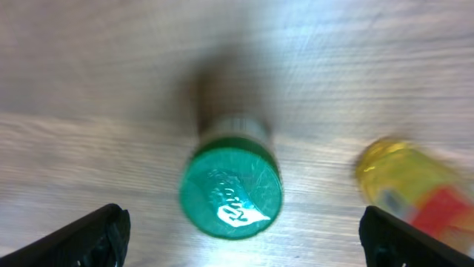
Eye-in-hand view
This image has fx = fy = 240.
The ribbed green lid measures 67 mm across.
